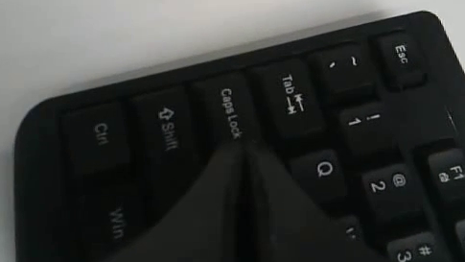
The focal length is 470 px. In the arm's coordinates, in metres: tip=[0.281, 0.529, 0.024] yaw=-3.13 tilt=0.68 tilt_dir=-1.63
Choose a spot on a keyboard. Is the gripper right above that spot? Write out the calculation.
Keyboard: at (354, 107)
Going straight down, the gripper lands at: (235, 207)
Error right in the image ~ 0.034 m
Error up in the image ~ 0.029 m
Image right, in the arm's axes = (cos(yaw), sin(yaw)) = (cos(-3.13), sin(-3.13)) = (-1.000, -0.012)
Image up, in the arm's axes = (-sin(yaw), cos(yaw)) = (0.012, -1.000)
Move = error right * image right + error up * image up = 0.034 * (-1.000, -0.012) + 0.029 * (0.012, -1.000) = (-0.034, -0.029) m
Goal = tip + move = (0.281, 0.529) + (-0.034, -0.029) = (0.247, 0.500) m
Distance to move = sqrt((-0.034)**2 + (-0.029)**2) = 0.045 m
Lined up (within 0.02 m)? 0.045 >= 0.02, so no
